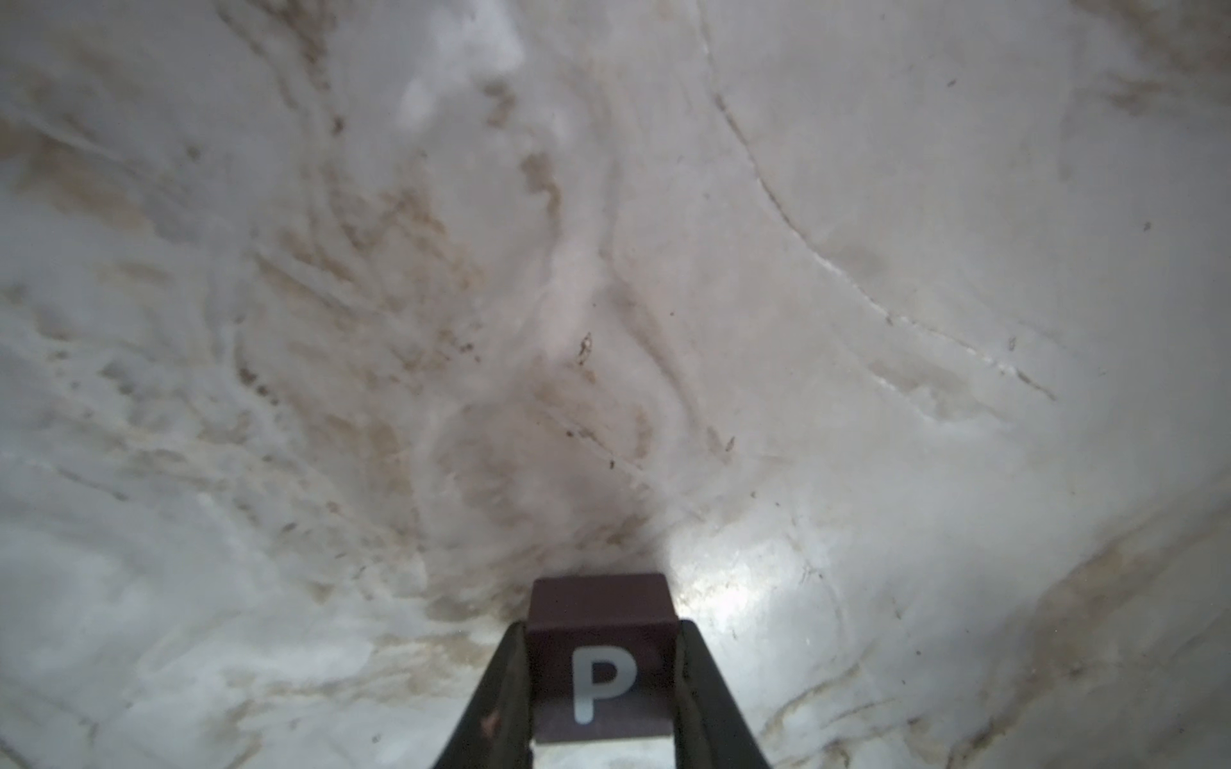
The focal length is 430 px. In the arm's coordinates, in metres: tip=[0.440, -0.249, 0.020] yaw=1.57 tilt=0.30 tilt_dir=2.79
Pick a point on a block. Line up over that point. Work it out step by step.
Block: pixel (600, 623)
Where the gripper would land: (608, 643)
Offset right in the image ≈ -0.003 m
Offset up in the image ≈ 0.012 m
Image right, in the arm's axes = (cos(yaw), sin(yaw)) = (cos(1.57), sin(1.57)) = (0.001, 1.000)
Image up, in the arm's axes = (-sin(yaw), cos(yaw)) = (-1.000, 0.001)
Move = offset right · image right + offset up · image up = -0.003 · (0.001, 1.000) + 0.012 · (-1.000, 0.001) = (-0.012, -0.003) m
Target = tip + move = (0.440, -0.249) + (-0.012, -0.003) = (0.428, -0.252) m
Distance to move = √((-0.012)² + (-0.003)²) = 0.012 m
Already lined up (within 0.02 m)? 0.012 < 0.02, so yes
